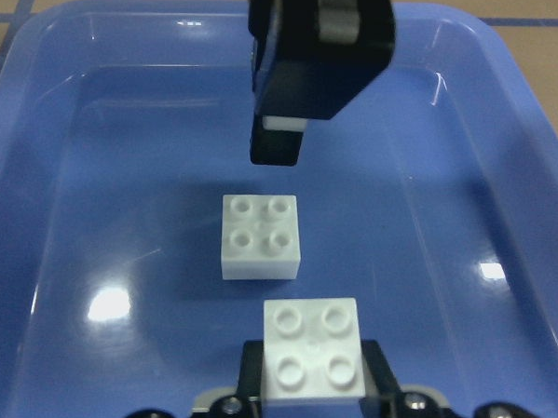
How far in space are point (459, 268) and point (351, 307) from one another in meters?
0.082

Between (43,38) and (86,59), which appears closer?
(43,38)

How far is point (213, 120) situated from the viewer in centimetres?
23.8

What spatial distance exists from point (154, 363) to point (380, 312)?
0.095m

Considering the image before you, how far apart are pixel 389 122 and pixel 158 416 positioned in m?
0.196

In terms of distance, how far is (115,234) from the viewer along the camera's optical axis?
0.645ft

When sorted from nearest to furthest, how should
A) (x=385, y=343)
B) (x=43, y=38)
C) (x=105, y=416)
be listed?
1. (x=105, y=416)
2. (x=385, y=343)
3. (x=43, y=38)

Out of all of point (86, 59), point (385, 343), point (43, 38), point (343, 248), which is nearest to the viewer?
point (385, 343)

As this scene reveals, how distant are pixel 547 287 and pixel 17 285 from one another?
22.5 centimetres

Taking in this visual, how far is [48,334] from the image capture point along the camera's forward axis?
0.561ft

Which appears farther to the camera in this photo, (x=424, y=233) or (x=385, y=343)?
(x=424, y=233)

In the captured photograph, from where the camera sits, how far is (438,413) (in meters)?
0.103

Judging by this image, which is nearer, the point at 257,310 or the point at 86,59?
the point at 257,310

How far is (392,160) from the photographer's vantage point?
9.11 inches

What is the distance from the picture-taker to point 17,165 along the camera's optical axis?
188mm

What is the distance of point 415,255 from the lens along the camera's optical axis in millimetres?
201

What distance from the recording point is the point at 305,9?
0.292ft

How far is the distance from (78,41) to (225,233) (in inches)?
6.00

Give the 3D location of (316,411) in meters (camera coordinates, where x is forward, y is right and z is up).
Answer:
(0.159, 0.014, -0.074)

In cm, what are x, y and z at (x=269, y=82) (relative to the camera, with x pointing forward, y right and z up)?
(10.8, -0.2, 3.1)

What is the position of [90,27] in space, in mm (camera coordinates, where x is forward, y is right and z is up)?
(241, -105, 101)

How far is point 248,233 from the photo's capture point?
0.172 metres

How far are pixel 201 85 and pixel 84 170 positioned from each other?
8.3 centimetres
